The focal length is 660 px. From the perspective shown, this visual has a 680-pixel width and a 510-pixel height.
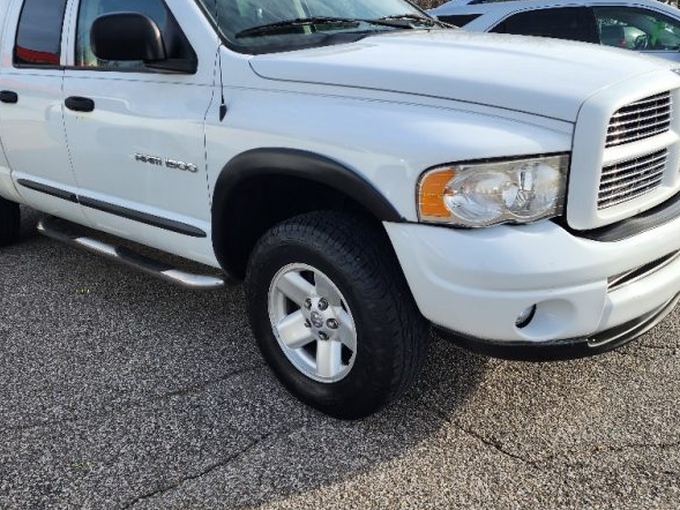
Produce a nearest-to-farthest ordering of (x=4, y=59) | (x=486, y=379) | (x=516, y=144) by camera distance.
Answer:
(x=516, y=144) → (x=486, y=379) → (x=4, y=59)

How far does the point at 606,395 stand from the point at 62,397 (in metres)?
2.40

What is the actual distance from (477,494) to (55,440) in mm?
1661

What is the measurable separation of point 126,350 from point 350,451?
1.45 metres

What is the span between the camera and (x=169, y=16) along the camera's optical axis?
9.75 feet

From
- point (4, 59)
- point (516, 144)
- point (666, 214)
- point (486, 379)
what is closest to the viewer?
point (516, 144)

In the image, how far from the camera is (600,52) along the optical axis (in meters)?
2.77

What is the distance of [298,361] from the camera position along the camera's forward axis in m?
2.80

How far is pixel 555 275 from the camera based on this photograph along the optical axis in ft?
7.01

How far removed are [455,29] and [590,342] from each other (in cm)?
204

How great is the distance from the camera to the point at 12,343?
3510 millimetres

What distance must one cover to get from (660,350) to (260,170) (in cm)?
213

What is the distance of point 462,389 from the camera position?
2.97 metres

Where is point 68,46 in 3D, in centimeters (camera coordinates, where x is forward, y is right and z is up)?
(356, -151, 116)

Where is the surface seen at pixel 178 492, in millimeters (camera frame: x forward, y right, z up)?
(2363, -579, -847)

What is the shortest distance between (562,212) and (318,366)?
44.6 inches

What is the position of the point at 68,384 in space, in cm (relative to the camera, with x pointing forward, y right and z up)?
(308, -128, -61)

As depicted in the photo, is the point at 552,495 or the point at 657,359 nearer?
the point at 552,495

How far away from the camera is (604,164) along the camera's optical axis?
2.23m

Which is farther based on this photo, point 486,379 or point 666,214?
point 486,379

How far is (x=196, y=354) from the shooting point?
11.0 feet

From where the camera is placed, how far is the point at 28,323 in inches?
147

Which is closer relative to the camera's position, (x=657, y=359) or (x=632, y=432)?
(x=632, y=432)
